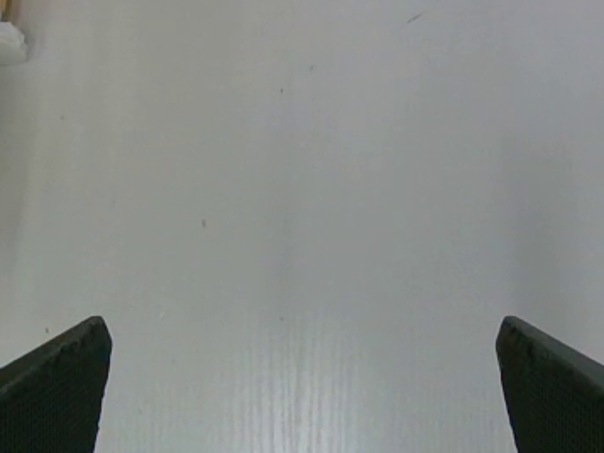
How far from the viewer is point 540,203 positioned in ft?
1.043

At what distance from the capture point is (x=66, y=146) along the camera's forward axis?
1.390 ft

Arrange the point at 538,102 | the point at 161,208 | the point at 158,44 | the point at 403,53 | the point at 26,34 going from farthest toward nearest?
1. the point at 26,34
2. the point at 158,44
3. the point at 161,208
4. the point at 403,53
5. the point at 538,102

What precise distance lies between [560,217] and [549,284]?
3.3cm

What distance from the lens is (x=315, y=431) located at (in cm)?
33.0

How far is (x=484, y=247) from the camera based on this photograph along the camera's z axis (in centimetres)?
32.2

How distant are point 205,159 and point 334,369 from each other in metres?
0.142

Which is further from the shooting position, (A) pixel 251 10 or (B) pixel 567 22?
(A) pixel 251 10

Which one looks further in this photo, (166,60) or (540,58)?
(166,60)

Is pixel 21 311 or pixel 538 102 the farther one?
pixel 21 311

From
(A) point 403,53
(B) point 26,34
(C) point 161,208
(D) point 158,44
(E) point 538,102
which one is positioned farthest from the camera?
(B) point 26,34

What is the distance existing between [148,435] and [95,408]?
9.36 inches

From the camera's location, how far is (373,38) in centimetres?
36.7

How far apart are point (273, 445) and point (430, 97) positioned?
19.8cm

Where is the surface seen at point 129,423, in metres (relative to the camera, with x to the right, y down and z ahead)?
(-0.096, 0.110, 0.366)

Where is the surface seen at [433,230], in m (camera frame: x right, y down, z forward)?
(0.066, 0.002, 0.333)

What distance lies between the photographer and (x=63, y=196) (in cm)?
41.5

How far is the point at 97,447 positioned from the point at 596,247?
284 mm

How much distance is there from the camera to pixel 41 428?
11.0cm

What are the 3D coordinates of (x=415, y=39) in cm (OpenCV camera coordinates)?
(6.1, -10.1, 35.9)

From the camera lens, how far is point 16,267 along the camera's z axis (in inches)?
16.39

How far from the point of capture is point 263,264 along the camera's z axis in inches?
14.16

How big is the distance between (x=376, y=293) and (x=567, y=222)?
98 millimetres
